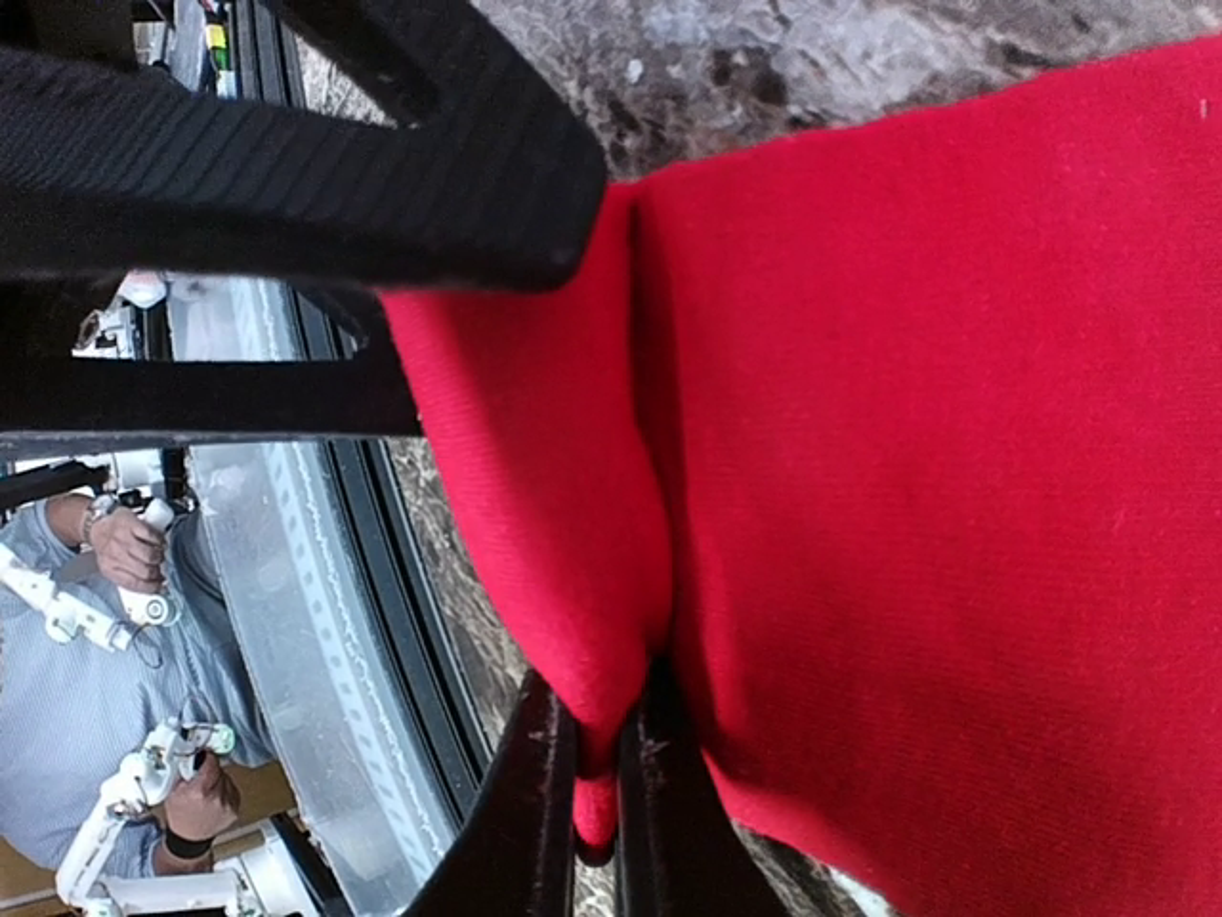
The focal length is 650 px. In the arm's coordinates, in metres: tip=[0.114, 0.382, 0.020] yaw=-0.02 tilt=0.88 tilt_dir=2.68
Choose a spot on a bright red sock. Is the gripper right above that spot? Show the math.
Bright red sock: pixel (902, 501)
Going straight down, the gripper lands at: (635, 674)
Offset right in the picture ≈ 0.032 m
Offset up in the picture ≈ 0.033 m
Picture right, in the arm's axes = (cos(yaw), sin(yaw)) = (cos(-0.02), sin(-0.02)) = (1.000, -0.020)
Picture up, in the arm's axes = (-sin(yaw), cos(yaw)) = (0.020, 1.000)
Move = offset right × picture right + offset up × picture up = 0.032 × (1.000, -0.020) + 0.033 × (0.020, 1.000) = (0.033, 0.032) m
Goal = tip + move = (0.114, 0.382) + (0.033, 0.032) = (0.147, 0.414) m
Distance to move = √(0.033² + 0.032²) = 0.046 m
Lined up (within 0.02 m)? 0.046 ≥ 0.02, so no
